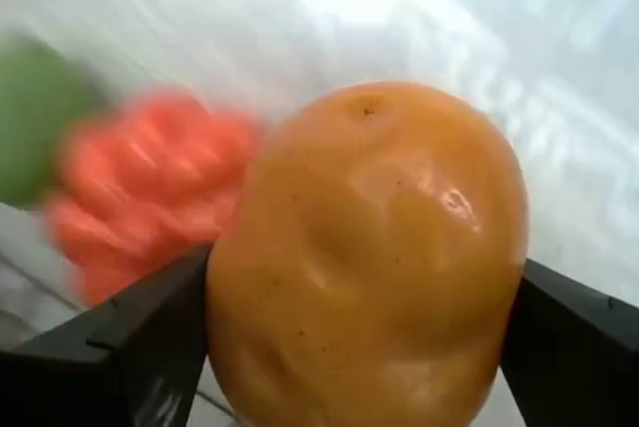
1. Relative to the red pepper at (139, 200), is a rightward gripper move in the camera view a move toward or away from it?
away from
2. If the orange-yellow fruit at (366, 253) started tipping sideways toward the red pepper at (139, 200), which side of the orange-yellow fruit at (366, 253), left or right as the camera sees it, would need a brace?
left
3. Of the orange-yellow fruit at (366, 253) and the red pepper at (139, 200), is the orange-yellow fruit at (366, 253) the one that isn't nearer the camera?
no
